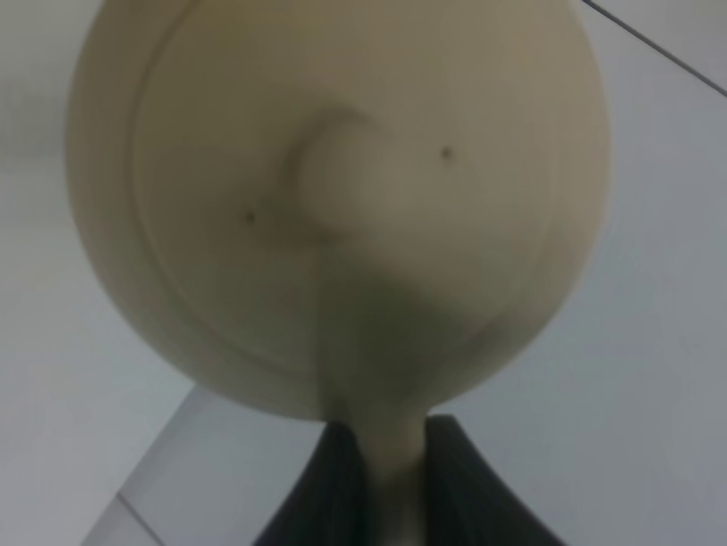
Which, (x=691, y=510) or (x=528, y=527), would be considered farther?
(x=691, y=510)

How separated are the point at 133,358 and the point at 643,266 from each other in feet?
0.863

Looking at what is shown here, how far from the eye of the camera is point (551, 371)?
0.373 m

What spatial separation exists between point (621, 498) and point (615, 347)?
82 millimetres

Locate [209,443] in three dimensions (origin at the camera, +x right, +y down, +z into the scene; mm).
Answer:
(-102, 111, 462)

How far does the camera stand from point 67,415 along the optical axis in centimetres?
33.6

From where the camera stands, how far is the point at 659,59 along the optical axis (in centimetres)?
32.3

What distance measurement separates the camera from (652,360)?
14.00 inches

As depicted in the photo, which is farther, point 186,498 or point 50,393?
point 186,498

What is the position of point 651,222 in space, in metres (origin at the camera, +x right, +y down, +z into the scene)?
(0.143, -0.027, 0.340)

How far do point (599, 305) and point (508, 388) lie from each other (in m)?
0.068

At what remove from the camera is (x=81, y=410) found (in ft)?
1.132

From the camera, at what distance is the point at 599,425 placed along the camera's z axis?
1.212 feet

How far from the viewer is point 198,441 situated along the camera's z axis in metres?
0.465

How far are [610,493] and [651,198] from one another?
15.8cm

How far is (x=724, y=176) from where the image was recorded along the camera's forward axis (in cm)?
32.6

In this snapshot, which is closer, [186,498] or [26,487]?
[26,487]
